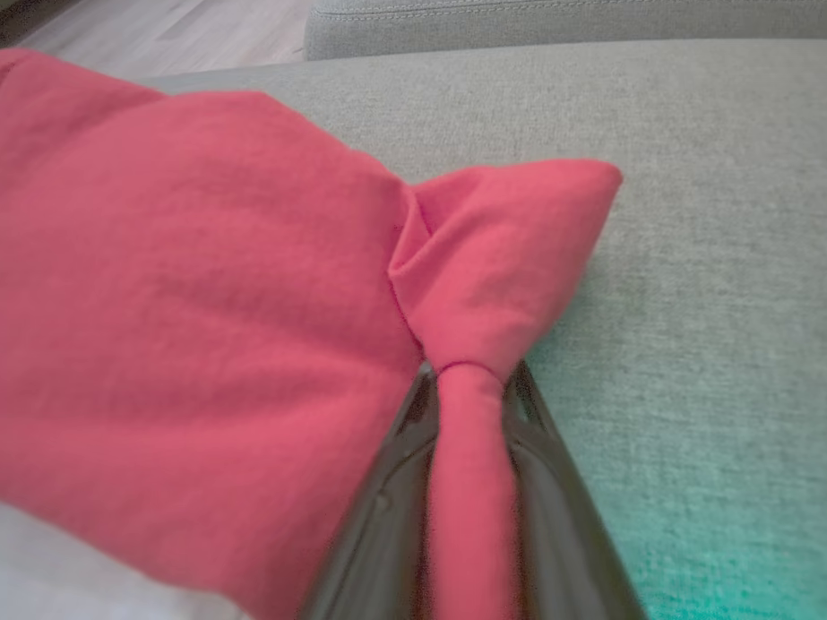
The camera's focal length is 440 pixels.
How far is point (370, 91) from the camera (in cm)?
20.4
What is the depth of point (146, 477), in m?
0.080
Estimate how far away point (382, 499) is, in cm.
6.8
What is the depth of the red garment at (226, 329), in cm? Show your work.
Physical size ≈ 10.5 cm
Opposite edges: (175, 584), (273, 101)
Size in the image = √((273 - 175)² + (584 - 101)²) = 493 px
Depth = focal length × physical size / size in the image = 440 × 10.5 / 493 = 9.4 cm
